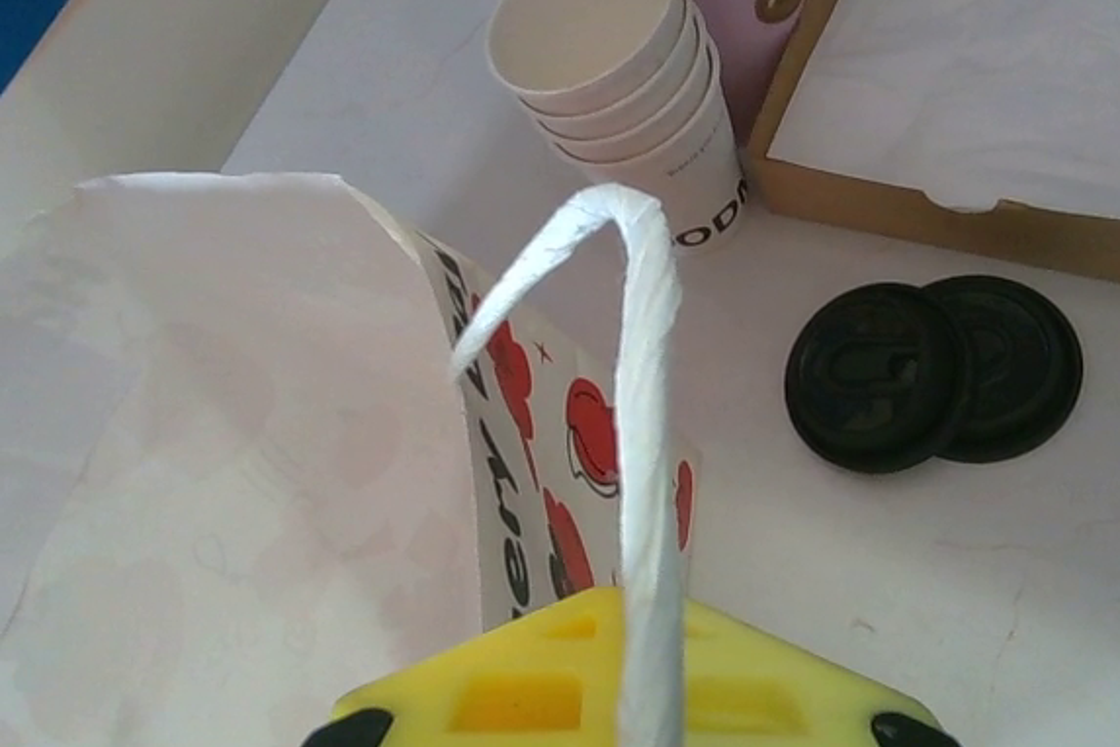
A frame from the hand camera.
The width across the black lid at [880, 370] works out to 8.1 cm.
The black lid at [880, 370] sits 33.5 cm from the camera.
